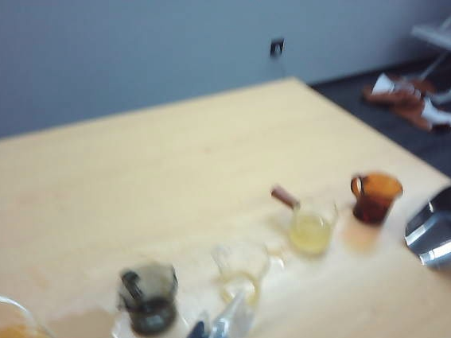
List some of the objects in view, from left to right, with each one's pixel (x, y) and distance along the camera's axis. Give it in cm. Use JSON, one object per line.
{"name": "clear glass cup", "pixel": [242, 266], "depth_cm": 46.9}
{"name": "clear glass cup", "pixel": [312, 222], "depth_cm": 53.5}
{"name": "amber glass mug", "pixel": [375, 193], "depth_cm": 51.8}
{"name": "brown shoe", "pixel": [387, 90], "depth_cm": 261.0}

